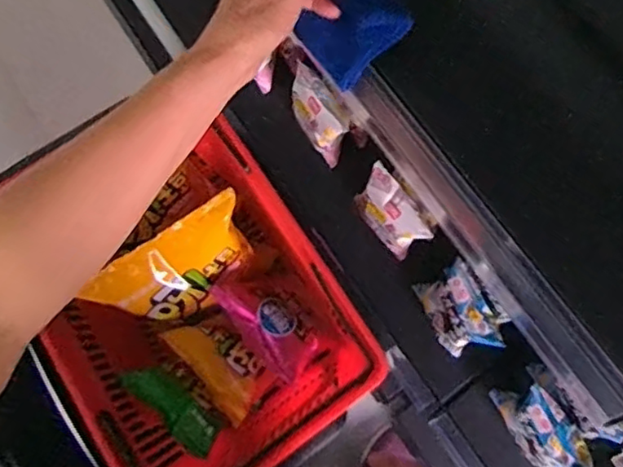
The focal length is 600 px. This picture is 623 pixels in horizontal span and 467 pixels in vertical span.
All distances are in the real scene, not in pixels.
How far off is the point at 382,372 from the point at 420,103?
0.320m

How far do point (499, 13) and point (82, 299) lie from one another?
63.2cm

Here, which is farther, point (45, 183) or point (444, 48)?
point (444, 48)

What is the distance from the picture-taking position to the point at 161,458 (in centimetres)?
80.3

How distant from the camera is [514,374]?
0.979 m

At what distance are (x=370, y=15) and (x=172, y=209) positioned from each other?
498 millimetres

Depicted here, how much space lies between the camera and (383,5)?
0.456 meters

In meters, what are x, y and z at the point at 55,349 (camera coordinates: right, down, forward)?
(-0.308, 0.137, 0.795)

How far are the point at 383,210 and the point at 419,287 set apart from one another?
18.8 centimetres

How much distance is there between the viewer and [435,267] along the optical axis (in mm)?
1035

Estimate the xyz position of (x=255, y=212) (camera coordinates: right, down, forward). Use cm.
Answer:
(-9.0, -3.8, 102.8)

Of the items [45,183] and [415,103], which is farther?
[415,103]

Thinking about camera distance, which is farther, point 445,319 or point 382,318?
point 382,318

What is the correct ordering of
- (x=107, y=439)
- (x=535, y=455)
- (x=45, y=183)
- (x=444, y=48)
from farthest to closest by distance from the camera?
(x=535, y=455) > (x=107, y=439) > (x=444, y=48) > (x=45, y=183)

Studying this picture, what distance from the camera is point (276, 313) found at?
834 mm

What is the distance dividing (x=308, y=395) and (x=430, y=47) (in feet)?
1.829

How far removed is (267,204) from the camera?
2.599 feet

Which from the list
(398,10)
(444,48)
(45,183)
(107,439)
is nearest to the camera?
(45,183)

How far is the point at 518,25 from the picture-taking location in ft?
1.808

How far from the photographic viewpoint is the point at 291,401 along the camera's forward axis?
0.929 m

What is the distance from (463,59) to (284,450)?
0.479 meters

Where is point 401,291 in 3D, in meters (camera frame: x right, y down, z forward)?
(0.163, 0.100, 1.069)

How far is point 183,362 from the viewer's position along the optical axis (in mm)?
850
